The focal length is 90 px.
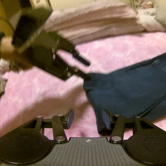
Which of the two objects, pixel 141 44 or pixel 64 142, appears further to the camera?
pixel 141 44

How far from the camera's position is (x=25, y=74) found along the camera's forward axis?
1.608ft

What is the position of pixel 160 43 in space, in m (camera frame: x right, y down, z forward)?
(0.468, -0.251, 0.388)

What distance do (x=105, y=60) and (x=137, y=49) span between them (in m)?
0.19

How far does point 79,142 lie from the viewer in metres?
0.05

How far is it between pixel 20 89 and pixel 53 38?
1.064ft

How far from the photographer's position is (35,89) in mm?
353

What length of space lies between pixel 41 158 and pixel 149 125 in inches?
3.28

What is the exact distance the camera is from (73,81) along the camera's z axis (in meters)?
0.31

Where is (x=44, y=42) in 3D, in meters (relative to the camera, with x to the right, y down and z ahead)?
(-0.084, -0.088, 0.182)

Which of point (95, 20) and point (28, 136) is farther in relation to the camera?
point (95, 20)

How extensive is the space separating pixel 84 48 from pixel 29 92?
368 millimetres

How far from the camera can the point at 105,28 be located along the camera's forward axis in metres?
0.55

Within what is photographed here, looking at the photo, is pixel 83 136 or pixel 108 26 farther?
pixel 108 26

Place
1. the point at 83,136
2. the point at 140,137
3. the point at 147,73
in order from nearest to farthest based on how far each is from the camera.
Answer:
the point at 140,137
the point at 83,136
the point at 147,73

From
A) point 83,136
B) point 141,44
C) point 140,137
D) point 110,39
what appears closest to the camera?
point 140,137

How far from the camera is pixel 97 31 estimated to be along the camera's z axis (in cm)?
56.1

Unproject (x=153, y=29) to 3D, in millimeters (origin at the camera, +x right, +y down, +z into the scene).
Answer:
(587, -473, 535)

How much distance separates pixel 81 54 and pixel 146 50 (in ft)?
1.10

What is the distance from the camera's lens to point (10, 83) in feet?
1.60

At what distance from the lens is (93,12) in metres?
0.47

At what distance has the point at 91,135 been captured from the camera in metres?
0.17

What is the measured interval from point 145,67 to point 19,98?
516 millimetres
